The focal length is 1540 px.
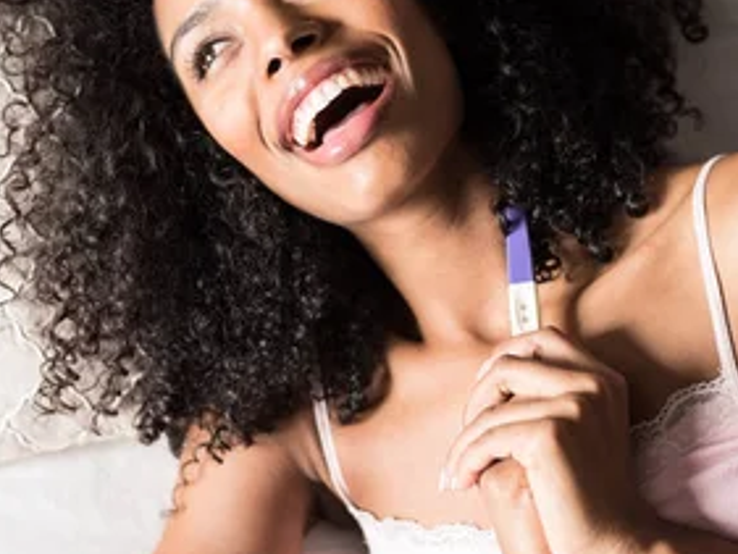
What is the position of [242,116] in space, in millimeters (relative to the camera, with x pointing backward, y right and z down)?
(-1126, -91, -116)

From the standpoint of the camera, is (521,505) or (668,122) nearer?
(521,505)

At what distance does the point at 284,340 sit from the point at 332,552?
0.70 ft

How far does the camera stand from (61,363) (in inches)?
53.3

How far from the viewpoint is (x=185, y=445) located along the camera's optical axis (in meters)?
1.32

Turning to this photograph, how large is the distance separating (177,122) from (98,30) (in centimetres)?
10

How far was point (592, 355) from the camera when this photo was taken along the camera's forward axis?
114 cm

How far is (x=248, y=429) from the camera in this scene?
128 cm

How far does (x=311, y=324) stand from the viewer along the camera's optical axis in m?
1.26

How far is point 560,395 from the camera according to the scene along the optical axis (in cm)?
105

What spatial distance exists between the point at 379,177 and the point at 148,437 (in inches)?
14.9

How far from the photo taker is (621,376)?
1.10m

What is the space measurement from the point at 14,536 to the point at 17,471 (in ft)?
0.25

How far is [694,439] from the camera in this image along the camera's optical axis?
1.11m

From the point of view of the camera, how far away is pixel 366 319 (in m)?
1.29

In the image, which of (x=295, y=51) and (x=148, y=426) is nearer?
(x=295, y=51)

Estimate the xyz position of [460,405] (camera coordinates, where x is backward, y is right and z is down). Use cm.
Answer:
(-122, 7, 10)

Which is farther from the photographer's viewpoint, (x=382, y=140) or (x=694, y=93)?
(x=694, y=93)

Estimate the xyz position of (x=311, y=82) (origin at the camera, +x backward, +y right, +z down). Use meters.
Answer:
(-1.07, -0.04, -0.13)

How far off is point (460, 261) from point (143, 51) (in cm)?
31

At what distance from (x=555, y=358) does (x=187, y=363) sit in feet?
1.20
